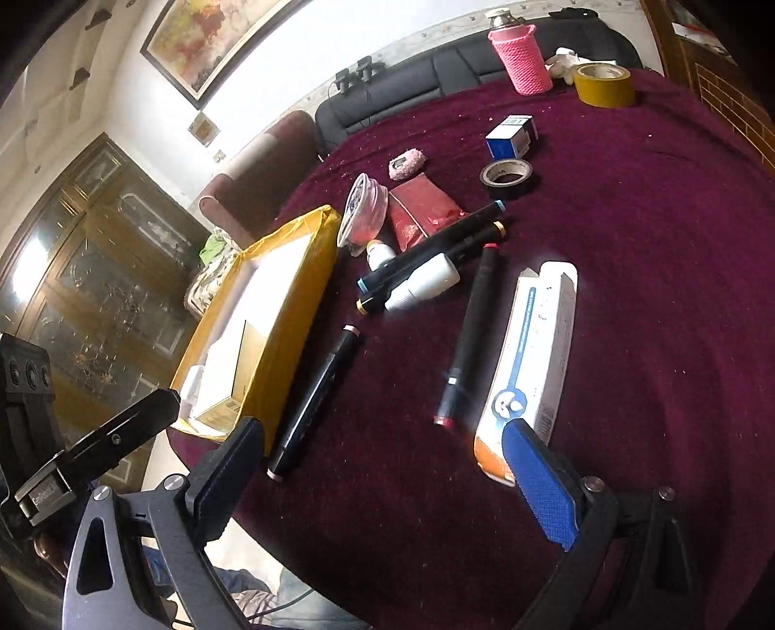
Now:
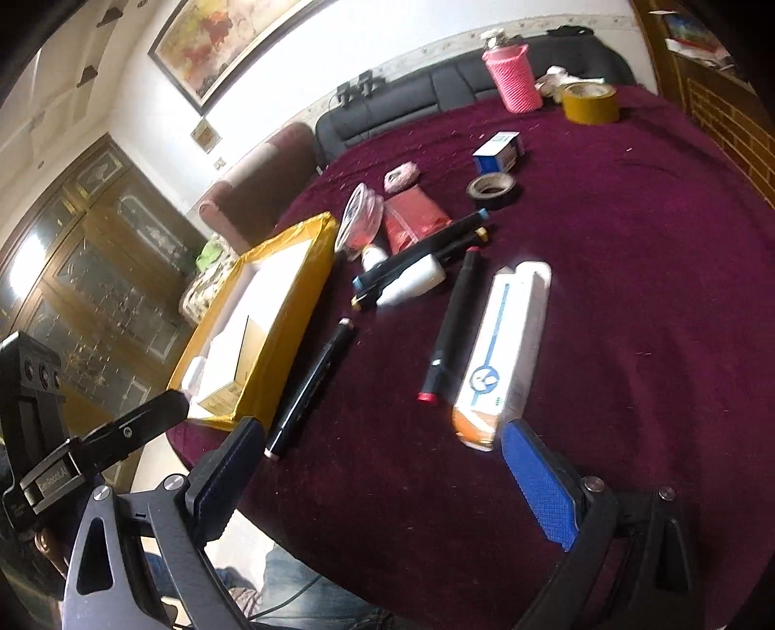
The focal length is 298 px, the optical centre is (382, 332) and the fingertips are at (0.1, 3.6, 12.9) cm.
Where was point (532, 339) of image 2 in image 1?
[561, 355]
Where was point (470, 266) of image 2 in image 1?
[487, 266]
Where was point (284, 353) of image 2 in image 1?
[286, 358]
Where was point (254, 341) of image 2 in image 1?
[252, 349]
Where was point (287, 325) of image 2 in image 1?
[288, 329]
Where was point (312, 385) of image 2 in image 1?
[315, 401]
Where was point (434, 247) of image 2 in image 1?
[446, 244]
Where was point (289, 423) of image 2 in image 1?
[292, 442]
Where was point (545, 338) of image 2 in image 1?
[574, 352]
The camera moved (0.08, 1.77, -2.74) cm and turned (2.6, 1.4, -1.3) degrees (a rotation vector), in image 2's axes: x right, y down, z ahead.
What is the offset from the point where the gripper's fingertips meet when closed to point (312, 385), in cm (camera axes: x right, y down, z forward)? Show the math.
Same point in image 1: (315, 401)
Lens distortion: small
Without the rotation = (315, 401) rotated by (-2.6, -1.4, 1.3) degrees = (305, 414)
Parallax in y = 414 - 385 = 29 px
Pixels from centre = 414 - 332 = 82 px
Depth = (focal length * move down - pixels from centre * move ahead) / parallax = (298 * 1.77 - 82 * (-2.74)) / 29 = (527.46 - (-224.68)) / 29 = 752.14 / 29 = 25.9 cm
Right of the camera ≈ -6.3 cm
Down from the camera ≈ 4.7 cm
Offset = (right, down, depth) - fingertips = (-6.3, 4.7, 25.9) - (0.1, 3.6, 12.9) = (-6.4, 1.1, 13.0) cm
Between the fingers? no
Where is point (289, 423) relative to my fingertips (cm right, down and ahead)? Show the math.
Same point in image 1: (292, 442)
Lens distortion: too large to triangulate
Depth by eye ≈ 24.3 cm
Right of the camera ≈ -8.2 cm
Down from the camera ≈ 7.9 cm
Offset = (right, down, depth) - fingertips = (-8.2, 7.9, 24.3) - (0.1, 3.6, 12.9) = (-8.3, 4.3, 11.4) cm
Between the fingers? no
